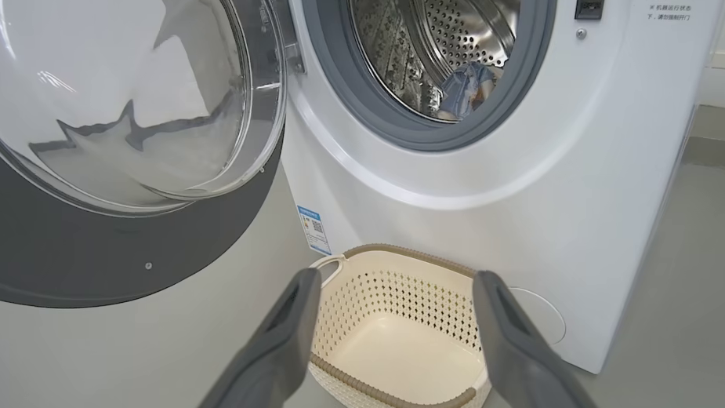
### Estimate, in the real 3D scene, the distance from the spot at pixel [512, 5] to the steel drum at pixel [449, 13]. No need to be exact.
about 104 mm

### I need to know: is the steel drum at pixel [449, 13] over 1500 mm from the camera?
no

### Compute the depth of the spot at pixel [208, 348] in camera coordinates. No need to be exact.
about 628 mm

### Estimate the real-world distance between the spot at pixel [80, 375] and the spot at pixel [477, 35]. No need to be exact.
about 858 mm

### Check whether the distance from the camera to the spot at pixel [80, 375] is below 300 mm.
no

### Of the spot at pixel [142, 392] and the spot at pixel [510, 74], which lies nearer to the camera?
the spot at pixel [510, 74]

